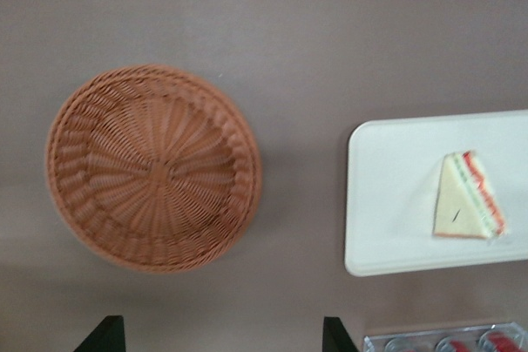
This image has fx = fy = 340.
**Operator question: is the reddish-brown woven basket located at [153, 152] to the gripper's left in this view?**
Yes

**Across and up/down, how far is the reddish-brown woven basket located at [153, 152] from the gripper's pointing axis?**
Left: 12.8cm, up: 8.5cm

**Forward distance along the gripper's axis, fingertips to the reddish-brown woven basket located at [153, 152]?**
34.7cm

